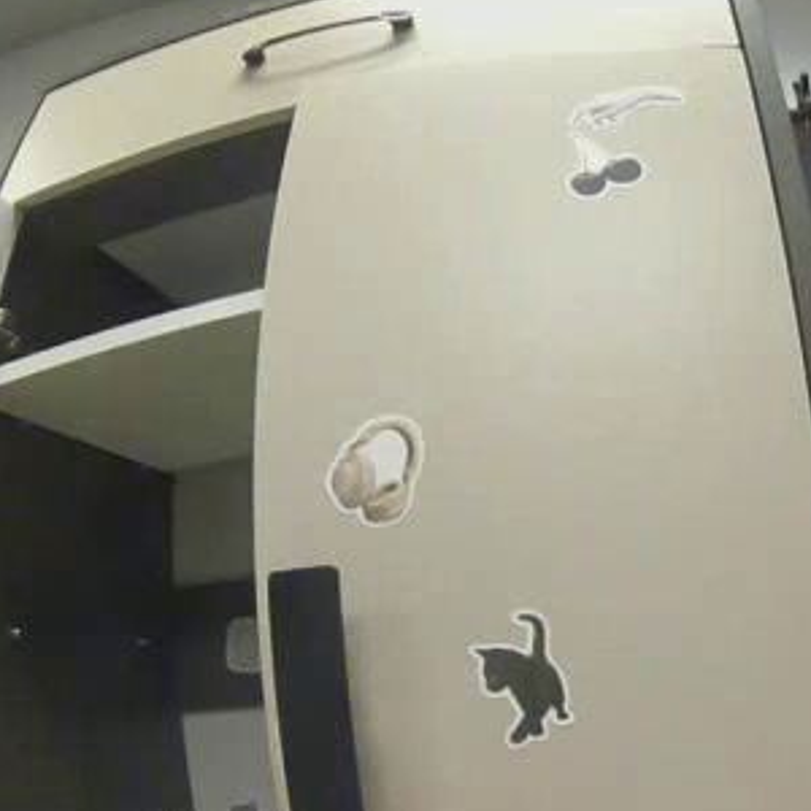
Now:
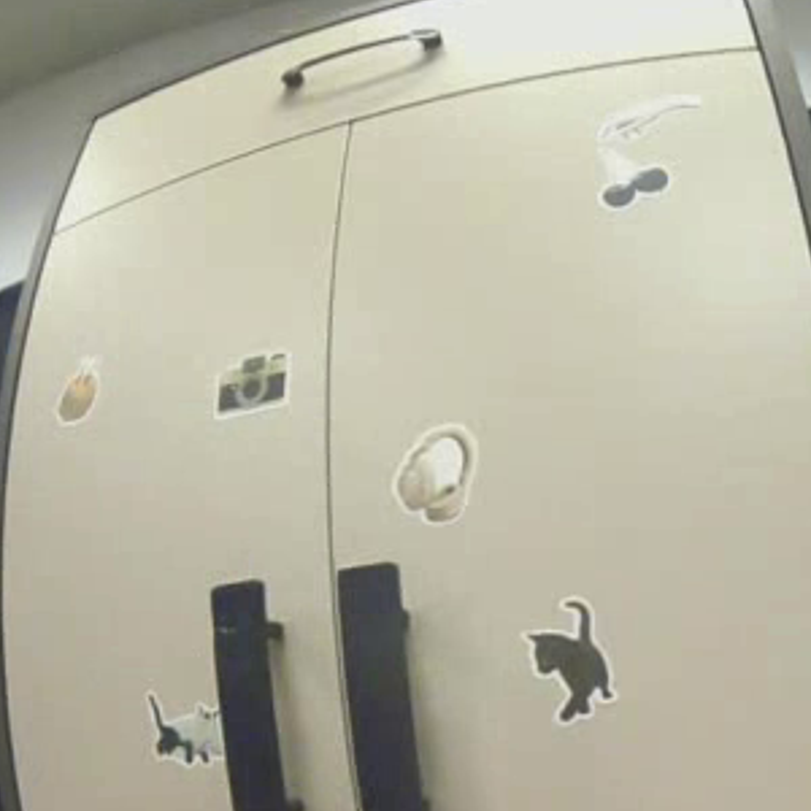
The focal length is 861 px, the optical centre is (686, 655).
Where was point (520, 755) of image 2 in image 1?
[468, 777]
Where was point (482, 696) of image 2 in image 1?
[427, 714]
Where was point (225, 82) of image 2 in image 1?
[186, 57]
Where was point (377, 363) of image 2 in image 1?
[319, 352]
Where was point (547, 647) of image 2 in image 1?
[496, 662]
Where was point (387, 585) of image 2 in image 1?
[325, 590]
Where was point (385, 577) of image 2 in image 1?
[322, 581]
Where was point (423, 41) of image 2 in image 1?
[393, 23]
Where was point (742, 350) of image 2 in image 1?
[709, 349]
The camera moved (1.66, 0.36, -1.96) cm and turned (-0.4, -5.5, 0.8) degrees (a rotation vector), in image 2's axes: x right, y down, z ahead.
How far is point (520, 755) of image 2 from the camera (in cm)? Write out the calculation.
Match in image 1: (468, 777)
Lens distortion: too large to triangulate
Depth ≈ 36.3 cm
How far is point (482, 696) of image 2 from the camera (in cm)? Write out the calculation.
Match in image 1: (427, 714)
Lens distortion: too large to triangulate
Depth ≈ 36.4 cm
